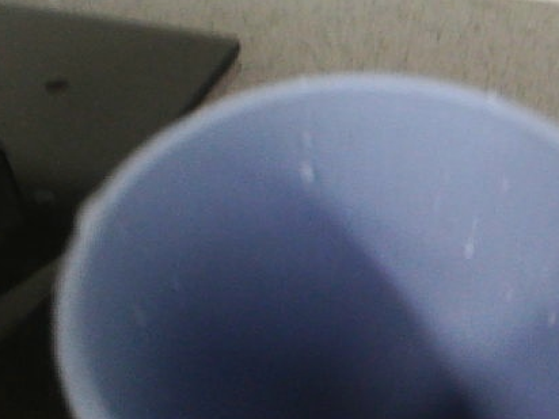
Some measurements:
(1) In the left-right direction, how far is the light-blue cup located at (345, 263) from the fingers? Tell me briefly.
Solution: Something like 0.003m to the left.
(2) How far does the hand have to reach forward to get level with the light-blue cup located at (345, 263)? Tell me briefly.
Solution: Looks like 0.014m.
